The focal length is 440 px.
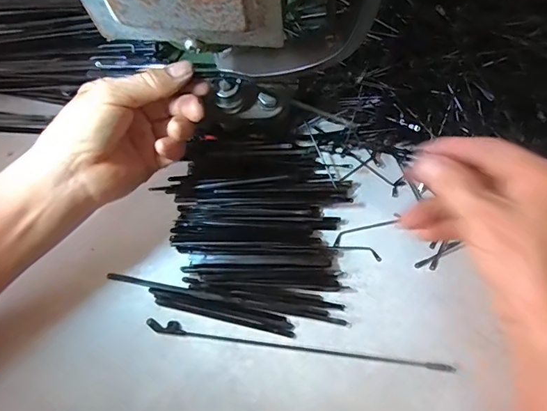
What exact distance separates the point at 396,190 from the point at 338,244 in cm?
6.3

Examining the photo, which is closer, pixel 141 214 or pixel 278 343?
pixel 278 343

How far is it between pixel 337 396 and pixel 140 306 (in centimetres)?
14.9

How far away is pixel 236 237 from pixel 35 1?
257mm

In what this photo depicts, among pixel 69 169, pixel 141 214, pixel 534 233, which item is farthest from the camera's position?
pixel 141 214

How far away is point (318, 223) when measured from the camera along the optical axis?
32.9cm

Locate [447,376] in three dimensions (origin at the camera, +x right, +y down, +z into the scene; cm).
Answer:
(11.6, 11.3, 29.7)

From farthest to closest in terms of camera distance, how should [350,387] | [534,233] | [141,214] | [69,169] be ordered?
[141,214] → [350,387] → [69,169] → [534,233]

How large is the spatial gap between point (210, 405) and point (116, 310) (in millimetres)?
93

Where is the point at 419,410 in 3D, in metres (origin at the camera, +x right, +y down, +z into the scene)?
(0.096, 0.134, 0.294)

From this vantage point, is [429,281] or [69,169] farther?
[429,281]

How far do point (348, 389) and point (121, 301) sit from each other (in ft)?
0.555

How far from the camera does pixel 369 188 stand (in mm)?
338

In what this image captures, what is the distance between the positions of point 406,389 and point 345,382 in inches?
1.61

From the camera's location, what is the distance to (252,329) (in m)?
0.313

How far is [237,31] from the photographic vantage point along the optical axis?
0.194 metres

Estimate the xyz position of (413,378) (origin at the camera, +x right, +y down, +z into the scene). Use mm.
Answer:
(94, 115, 299)

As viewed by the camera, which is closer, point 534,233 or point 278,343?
point 534,233

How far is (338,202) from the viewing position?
0.333m

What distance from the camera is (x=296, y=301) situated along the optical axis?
1.039 ft

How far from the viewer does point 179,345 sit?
0.314m

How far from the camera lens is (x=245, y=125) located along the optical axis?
1.146 ft

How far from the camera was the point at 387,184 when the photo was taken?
338 mm
